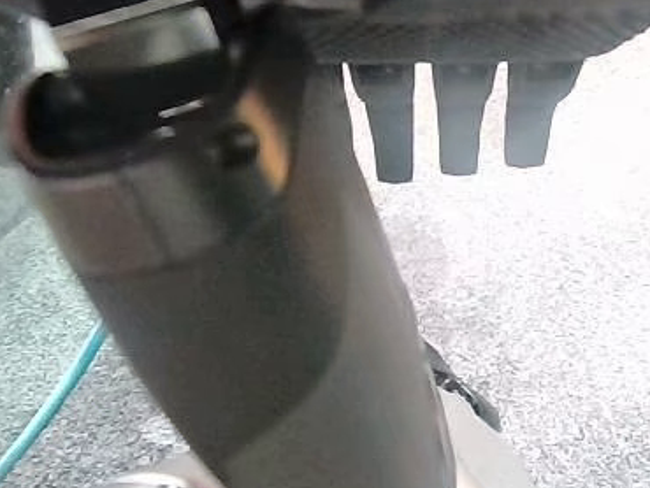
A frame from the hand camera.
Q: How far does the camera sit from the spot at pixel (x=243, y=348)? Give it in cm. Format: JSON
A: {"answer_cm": 6.8}
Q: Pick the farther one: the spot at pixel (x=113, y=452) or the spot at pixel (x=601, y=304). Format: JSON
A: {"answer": "spot at pixel (x=113, y=452)"}
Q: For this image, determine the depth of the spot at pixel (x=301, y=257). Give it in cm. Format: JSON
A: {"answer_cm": 6.5}
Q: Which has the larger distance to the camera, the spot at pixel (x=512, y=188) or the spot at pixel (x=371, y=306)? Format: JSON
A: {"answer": "spot at pixel (x=512, y=188)"}
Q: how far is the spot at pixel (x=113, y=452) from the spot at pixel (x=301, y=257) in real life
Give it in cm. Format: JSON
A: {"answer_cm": 64.2}
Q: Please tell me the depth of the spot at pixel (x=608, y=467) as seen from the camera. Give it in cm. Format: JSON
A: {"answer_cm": 50.1}
